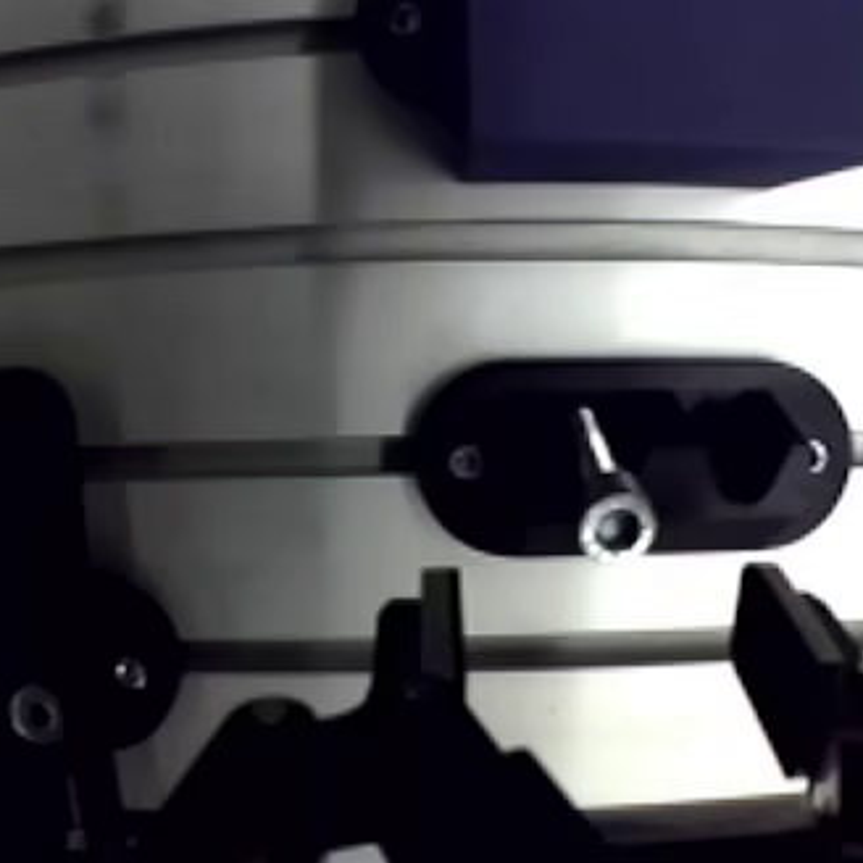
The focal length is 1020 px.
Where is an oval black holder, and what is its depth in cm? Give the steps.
Location: (501, 488)
Edge pixels: (390, 457), (853, 457)
Span in the image = 853 - 390 = 463 px
Actual span ≈ 11.2 cm
Distance = focal length * actual span / span in the image = 1020 * 11.2 / 463 = 24.7 cm
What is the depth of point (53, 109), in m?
0.219
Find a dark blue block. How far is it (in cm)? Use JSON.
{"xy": [672, 82], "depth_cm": 15.3}
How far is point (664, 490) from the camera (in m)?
0.224
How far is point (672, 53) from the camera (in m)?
0.151
